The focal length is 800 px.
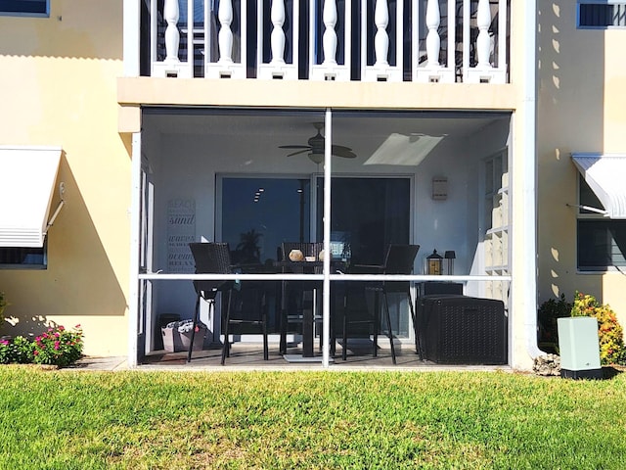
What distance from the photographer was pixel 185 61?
32.6 ft

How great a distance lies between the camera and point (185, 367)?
9.12 meters

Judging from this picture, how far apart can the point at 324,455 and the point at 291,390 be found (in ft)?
5.85

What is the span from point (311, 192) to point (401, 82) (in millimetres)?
2566

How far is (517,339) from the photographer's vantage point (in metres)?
9.12

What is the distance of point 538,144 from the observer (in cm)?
1096

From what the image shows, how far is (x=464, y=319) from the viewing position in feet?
30.8

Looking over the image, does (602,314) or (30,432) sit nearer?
(30,432)

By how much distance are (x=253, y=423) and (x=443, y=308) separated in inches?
136

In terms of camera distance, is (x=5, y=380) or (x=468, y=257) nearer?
(x=5, y=380)

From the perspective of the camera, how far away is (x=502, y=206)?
973 centimetres

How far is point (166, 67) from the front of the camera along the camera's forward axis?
30.1 feet

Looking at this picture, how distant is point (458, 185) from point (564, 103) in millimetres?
1879

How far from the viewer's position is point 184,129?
10.4 m

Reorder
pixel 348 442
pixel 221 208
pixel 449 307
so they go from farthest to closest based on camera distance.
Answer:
pixel 221 208 → pixel 449 307 → pixel 348 442

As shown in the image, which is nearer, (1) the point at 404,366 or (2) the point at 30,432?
(2) the point at 30,432

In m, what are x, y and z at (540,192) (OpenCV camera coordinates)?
(3.11, -0.58, 10.94)

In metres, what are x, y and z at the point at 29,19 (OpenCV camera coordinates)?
(-3.65, -2.78, 10.32)

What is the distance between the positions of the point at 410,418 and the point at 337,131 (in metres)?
4.36

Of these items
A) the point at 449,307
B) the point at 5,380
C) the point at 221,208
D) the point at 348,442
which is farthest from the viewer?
the point at 221,208

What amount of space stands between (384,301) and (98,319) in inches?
147

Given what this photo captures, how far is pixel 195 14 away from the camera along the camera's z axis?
10430 mm

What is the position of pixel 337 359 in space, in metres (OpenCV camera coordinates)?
(0.30, 1.49, 9.55)
